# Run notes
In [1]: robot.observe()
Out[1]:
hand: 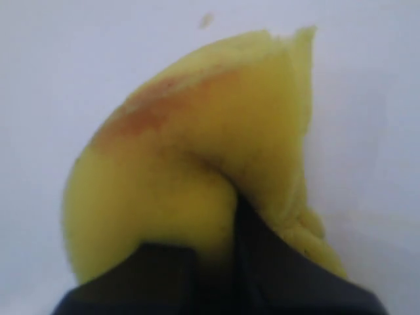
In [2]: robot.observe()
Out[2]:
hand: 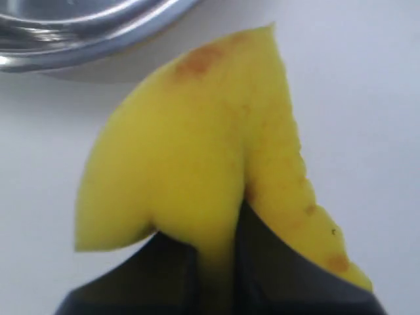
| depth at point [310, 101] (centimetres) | 19 |
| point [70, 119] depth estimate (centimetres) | 18 |
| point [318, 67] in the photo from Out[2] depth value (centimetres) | 19 |
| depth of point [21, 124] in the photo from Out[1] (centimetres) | 22 |
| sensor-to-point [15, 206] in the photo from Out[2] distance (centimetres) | 19 |
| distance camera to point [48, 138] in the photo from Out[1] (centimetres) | 21 |
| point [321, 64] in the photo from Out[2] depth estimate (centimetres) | 19 |
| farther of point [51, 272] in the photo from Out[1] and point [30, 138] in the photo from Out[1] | point [51, 272] in the photo from Out[1] |
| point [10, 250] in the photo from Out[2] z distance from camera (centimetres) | 20 |
